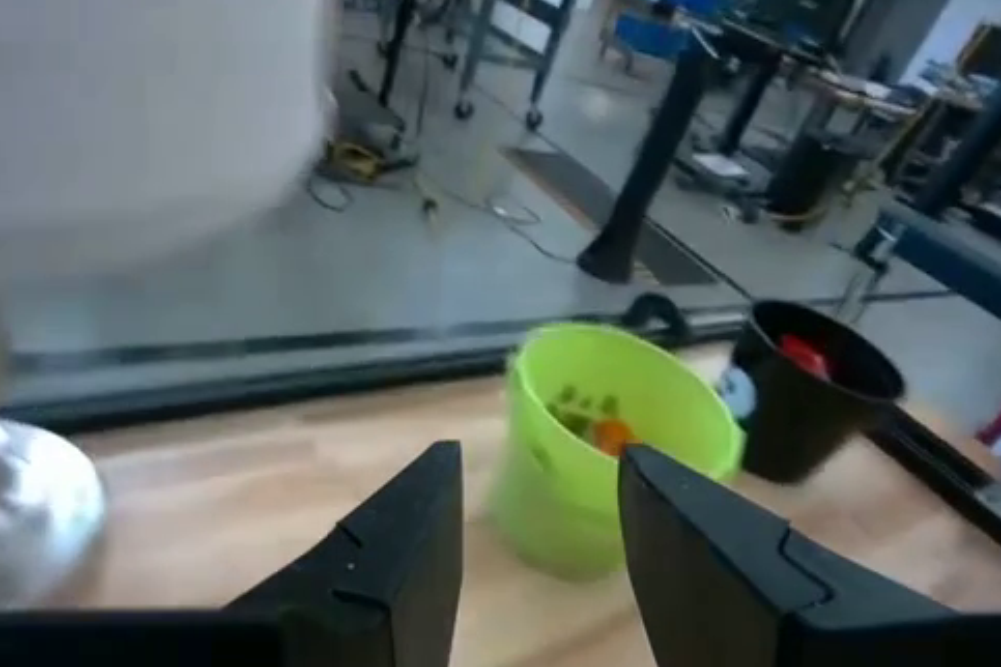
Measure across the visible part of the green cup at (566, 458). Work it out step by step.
True span ≈ 17.0 cm
Edge pixels: (493, 518), (683, 364)
Span in the image = √((683 - 493)² + (518 - 364)²) = 245 px
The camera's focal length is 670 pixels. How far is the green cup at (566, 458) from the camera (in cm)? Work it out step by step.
Distance = focal length · true span / span in the image = 670 · 17.0 / 245 = 46.5 cm
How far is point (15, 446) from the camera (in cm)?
34.6
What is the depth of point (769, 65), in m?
4.198
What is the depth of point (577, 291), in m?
2.787
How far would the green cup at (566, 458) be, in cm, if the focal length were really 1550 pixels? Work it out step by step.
Distance = focal length · true span / span in the image = 1550 · 17.0 / 245 = 107.6 cm
